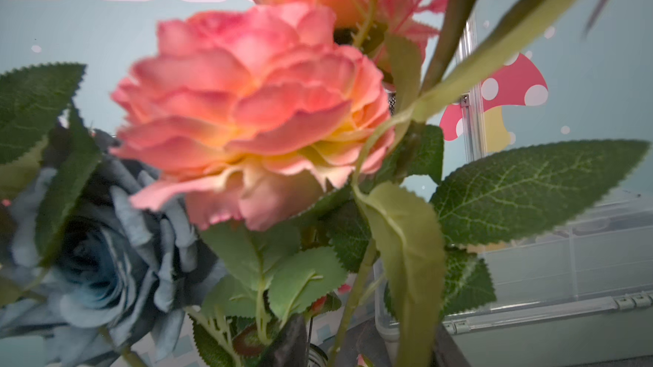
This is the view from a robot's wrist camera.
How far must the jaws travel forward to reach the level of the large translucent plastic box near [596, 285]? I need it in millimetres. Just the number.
170
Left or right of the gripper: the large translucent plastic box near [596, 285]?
right
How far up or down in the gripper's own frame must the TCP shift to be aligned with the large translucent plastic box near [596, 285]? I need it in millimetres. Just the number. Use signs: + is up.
-163
